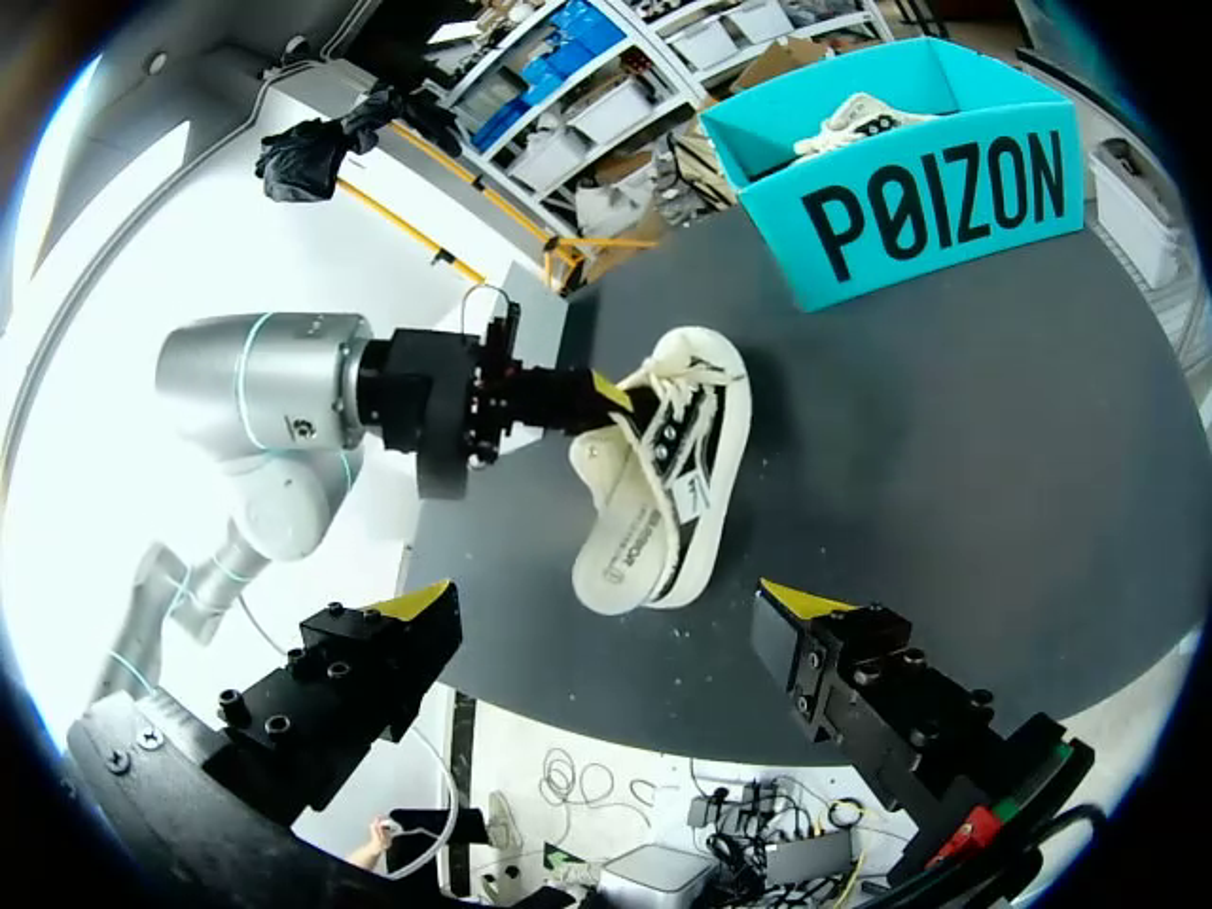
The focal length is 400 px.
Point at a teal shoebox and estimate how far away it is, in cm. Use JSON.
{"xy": [847, 222], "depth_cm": 25.1}
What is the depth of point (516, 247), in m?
2.125
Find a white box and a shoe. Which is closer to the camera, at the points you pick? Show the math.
White box: at (625, 105), depth: about 146.0 cm
Shoe: at (658, 478), depth: about 29.1 cm
Comparison: 29.1 < 146.0
Closer to the camera: shoe
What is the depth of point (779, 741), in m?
0.212
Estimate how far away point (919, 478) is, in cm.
22.7
